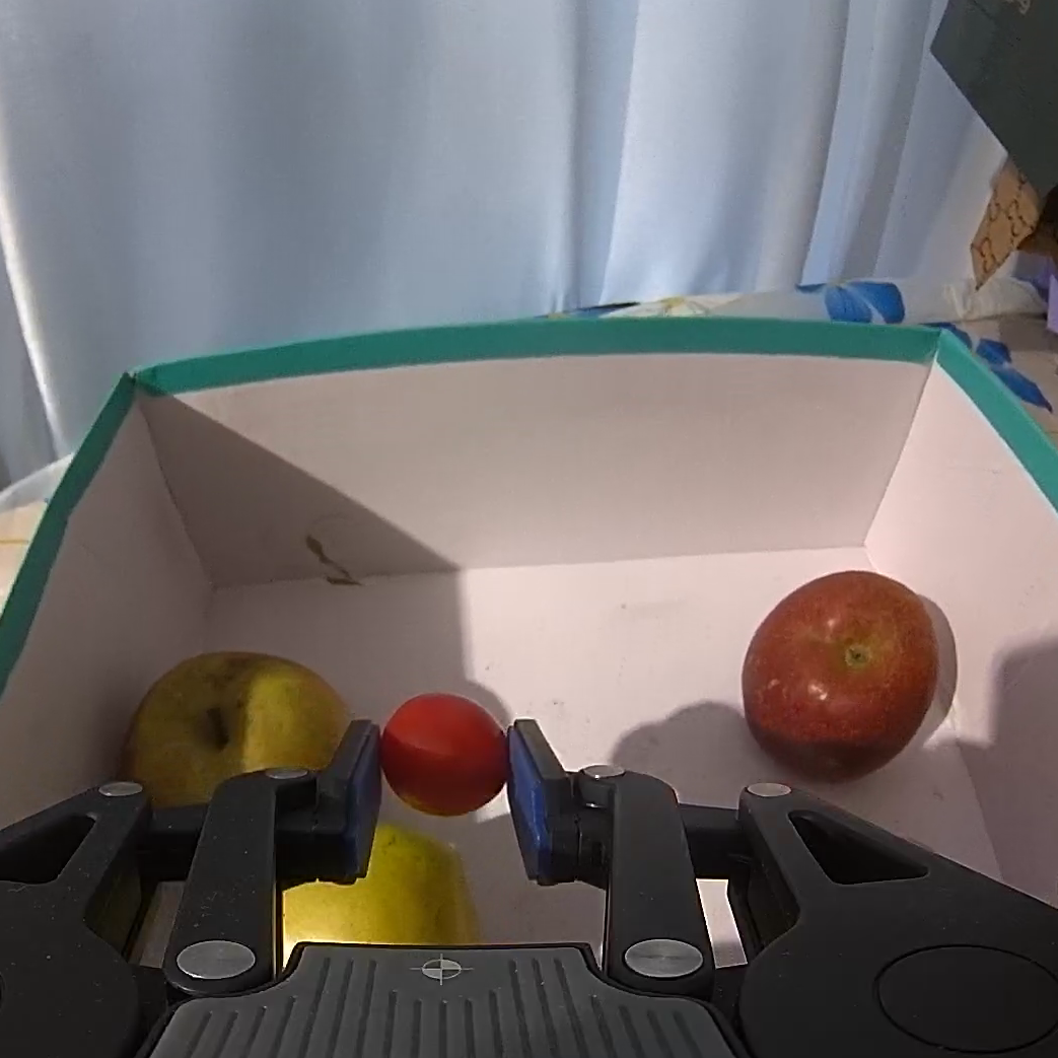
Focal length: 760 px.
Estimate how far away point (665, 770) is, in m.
0.229
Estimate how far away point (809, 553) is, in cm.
28.7
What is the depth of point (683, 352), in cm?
22.4
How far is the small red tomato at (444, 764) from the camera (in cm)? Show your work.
Real size ~ 2.3 cm
Opposite edges: (439, 693), (449, 817)
Apparent size = sqrt((449 - 439)**2 + (817 - 693)**2) = 124 px
Depth = focal length * real size / apparent size = 760 * 2.3 / 124 = 14.1 cm
